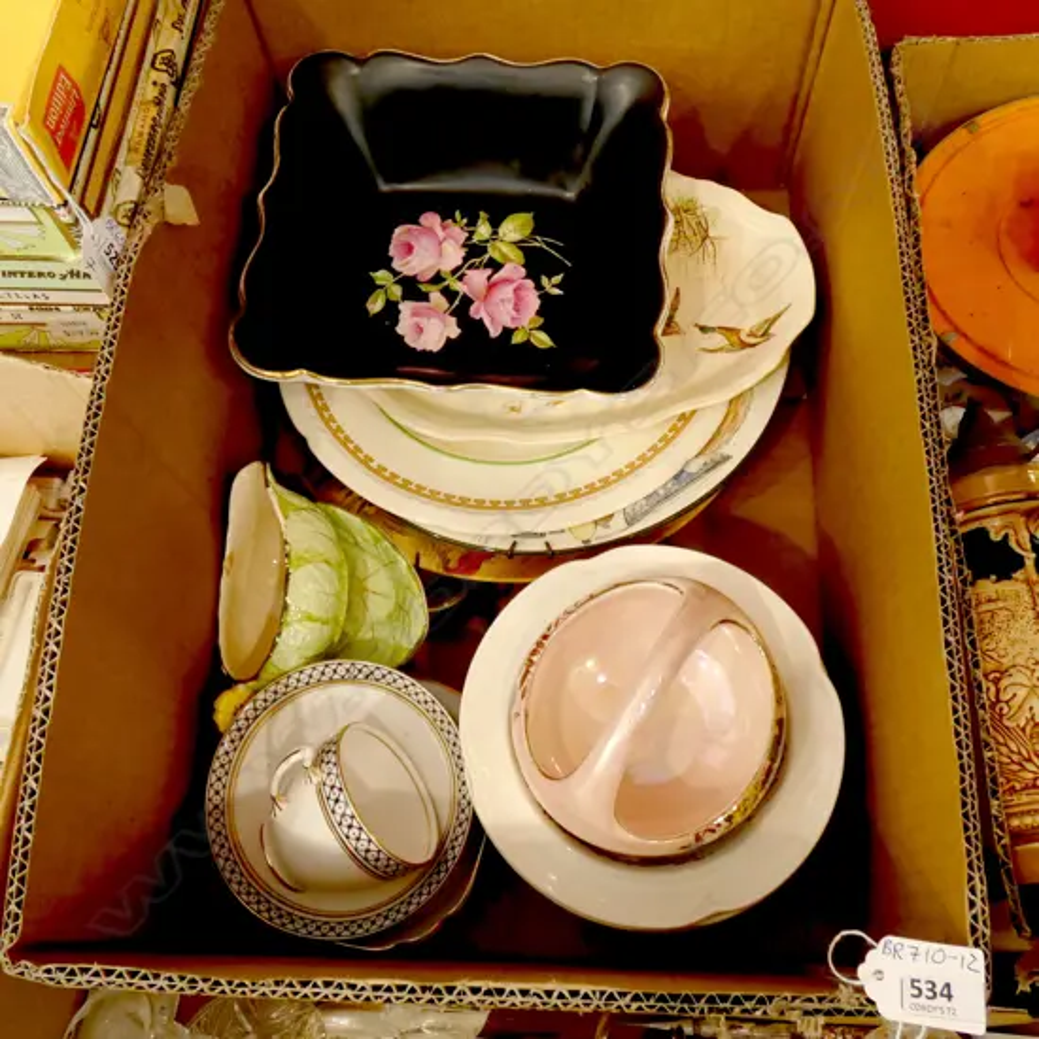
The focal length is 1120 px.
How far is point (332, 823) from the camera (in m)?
0.46
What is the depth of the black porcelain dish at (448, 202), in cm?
59.4
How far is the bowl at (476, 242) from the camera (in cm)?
59.4
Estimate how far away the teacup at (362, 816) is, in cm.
48.8
